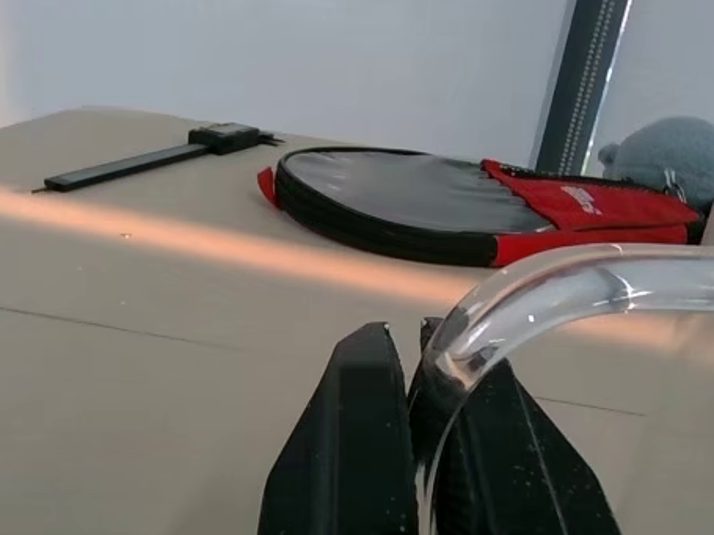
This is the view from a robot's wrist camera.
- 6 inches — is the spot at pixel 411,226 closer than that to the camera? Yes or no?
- no
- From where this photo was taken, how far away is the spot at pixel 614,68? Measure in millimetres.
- approximately 732 millimetres
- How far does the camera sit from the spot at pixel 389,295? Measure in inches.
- approximately 10.7 inches
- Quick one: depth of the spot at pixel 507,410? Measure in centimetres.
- approximately 6.8 centimetres
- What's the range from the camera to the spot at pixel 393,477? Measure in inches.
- approximately 2.3 inches
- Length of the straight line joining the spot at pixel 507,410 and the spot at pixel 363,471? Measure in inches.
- approximately 0.7 inches
